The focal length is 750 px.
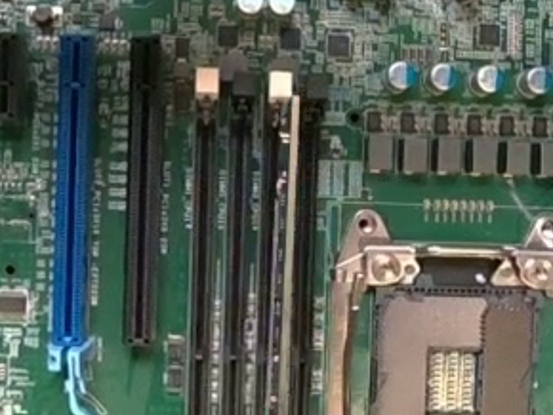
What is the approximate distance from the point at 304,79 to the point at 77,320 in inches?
3.88

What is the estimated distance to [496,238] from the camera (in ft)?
0.773

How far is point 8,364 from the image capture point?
0.222 metres

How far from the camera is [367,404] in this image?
0.762 ft

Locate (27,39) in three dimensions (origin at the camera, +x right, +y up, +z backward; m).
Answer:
(-0.075, 0.051, -0.219)

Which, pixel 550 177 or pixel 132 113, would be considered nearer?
pixel 132 113

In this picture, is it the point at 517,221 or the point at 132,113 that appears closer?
the point at 132,113

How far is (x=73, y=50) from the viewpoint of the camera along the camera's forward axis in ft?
0.700

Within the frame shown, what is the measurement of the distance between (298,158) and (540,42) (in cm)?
8.4

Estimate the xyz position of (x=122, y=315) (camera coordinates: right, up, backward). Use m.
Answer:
(-0.045, -0.032, -0.219)

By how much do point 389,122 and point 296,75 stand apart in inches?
1.27

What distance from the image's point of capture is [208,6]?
0.225 m

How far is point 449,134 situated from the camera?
233mm

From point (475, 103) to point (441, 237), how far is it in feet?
0.138

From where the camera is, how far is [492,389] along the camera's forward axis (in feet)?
0.774

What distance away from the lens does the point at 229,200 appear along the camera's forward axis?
0.225 m

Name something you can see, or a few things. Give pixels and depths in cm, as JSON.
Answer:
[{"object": "motherboard", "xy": [18, 240], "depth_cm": 22.1}]
